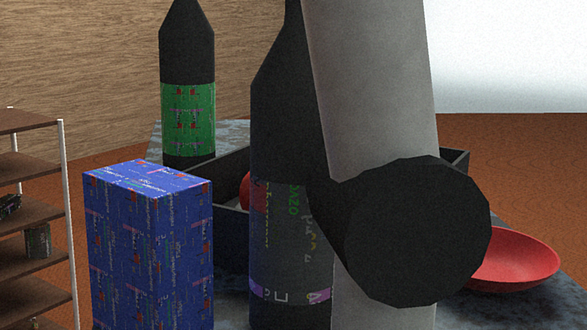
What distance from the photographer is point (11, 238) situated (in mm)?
2036

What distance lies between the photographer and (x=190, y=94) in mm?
990

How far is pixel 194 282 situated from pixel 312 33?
269 millimetres

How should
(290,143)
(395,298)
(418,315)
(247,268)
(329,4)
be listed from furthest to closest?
(247,268) > (290,143) > (418,315) > (395,298) > (329,4)

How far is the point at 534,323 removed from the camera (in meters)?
0.633

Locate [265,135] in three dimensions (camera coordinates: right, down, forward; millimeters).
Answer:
(-24, -25, 539)

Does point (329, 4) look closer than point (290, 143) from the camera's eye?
Yes

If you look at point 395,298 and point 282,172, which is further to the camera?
point 282,172

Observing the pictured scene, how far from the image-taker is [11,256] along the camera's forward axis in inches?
75.14

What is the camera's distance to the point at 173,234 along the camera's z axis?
52.8 cm

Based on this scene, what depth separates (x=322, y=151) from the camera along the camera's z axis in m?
0.477

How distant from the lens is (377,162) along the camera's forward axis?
39.8 cm

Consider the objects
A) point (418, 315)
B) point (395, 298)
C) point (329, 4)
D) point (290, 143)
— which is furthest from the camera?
point (290, 143)

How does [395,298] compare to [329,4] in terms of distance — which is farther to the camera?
[395,298]

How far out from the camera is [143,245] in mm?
526

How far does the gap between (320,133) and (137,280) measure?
20.1 cm

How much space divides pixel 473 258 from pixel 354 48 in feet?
0.513

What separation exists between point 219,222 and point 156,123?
0.734 m

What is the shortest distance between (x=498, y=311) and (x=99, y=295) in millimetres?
397

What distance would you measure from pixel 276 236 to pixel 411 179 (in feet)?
0.661

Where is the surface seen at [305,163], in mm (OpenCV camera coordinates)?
(10, -1, 535)

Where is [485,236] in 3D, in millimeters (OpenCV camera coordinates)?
(123, 46, 408)

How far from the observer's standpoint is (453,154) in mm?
973
